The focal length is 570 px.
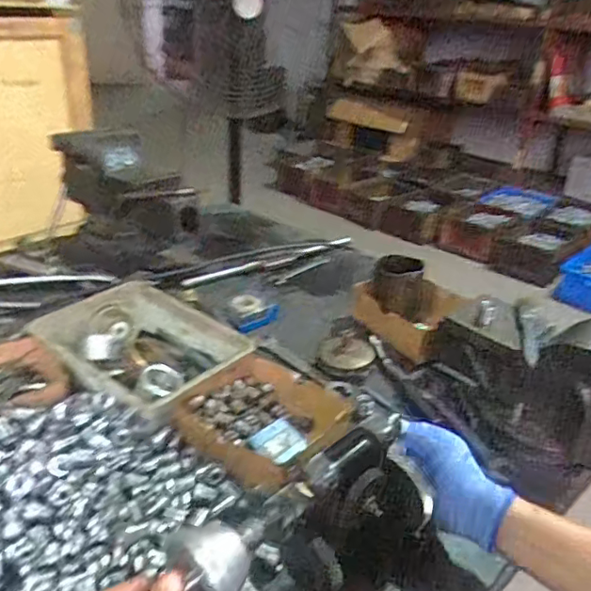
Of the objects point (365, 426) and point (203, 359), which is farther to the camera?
point (203, 359)

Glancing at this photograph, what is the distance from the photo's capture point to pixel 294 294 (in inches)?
39.55

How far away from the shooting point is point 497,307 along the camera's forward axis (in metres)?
0.705

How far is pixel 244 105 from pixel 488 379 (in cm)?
115.4

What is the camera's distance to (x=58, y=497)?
53.4 cm

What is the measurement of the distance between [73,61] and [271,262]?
5.155 feet

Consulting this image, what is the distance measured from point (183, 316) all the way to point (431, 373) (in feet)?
1.156

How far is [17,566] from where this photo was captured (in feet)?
1.612

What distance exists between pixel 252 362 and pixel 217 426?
0.343 ft

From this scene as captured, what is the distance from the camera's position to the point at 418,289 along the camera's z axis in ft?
2.880

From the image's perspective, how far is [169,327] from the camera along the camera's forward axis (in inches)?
31.47

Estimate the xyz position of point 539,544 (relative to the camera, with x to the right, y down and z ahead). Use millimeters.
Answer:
(206, 210, 482)

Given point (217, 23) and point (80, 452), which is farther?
point (217, 23)

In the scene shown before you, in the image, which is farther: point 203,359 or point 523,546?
point 203,359

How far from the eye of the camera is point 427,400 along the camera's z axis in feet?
2.439

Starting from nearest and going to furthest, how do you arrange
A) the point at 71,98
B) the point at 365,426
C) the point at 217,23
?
1. the point at 365,426
2. the point at 217,23
3. the point at 71,98

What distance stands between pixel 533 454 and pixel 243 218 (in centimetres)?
86.2

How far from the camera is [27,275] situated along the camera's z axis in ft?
3.163

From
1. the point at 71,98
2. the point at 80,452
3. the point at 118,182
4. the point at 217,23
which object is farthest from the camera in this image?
the point at 71,98

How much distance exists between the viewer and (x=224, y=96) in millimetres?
1562

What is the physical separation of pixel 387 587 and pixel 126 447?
0.288 m

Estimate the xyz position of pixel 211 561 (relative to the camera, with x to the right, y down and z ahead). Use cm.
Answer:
(-4.7, 14.7, 31.6)

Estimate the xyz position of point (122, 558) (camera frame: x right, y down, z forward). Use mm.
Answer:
(-150, 229, 497)
